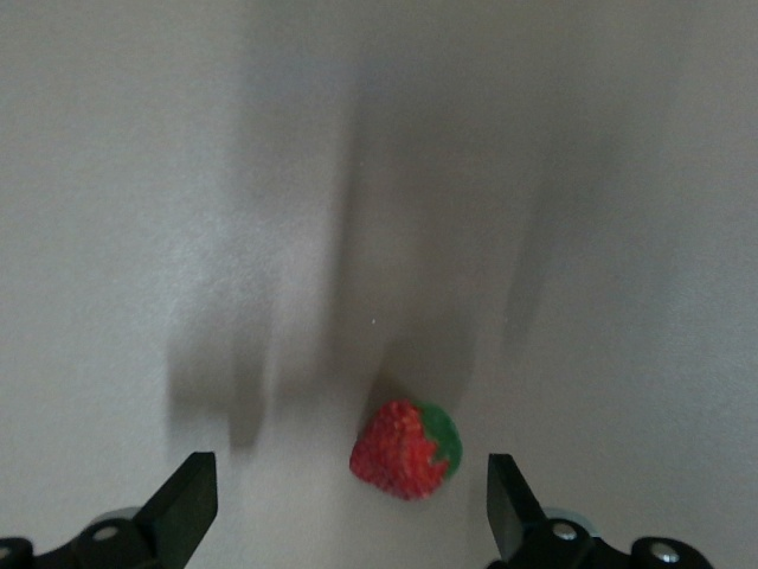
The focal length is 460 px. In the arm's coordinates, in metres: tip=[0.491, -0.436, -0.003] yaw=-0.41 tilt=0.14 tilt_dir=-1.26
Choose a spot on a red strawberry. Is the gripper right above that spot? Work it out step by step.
Red strawberry: at (406, 453)
Spot straight below the gripper: (353, 458)
Offset right in the picture ≈ 0.019 m
Offset up in the picture ≈ 0.007 m
Picture right, in the arm's axes = (cos(yaw), sin(yaw)) = (cos(-0.41), sin(-0.41)) = (0.917, -0.399)
Picture up, in the arm's axes = (-sin(yaw), cos(yaw)) = (0.399, 0.917)
Move = offset right * picture right + offset up * picture up = 0.019 * (0.917, -0.399) + 0.007 * (0.399, 0.917) = (0.020, -0.001) m
New position = tip + move = (0.491, -0.436) + (0.020, -0.001) = (0.511, -0.437) m
Distance to move = sqrt(0.020^2 + (-0.001)^2) = 0.02002 m
Lined up (within 0.02 m)? 0.02002 >= 0.02, so no
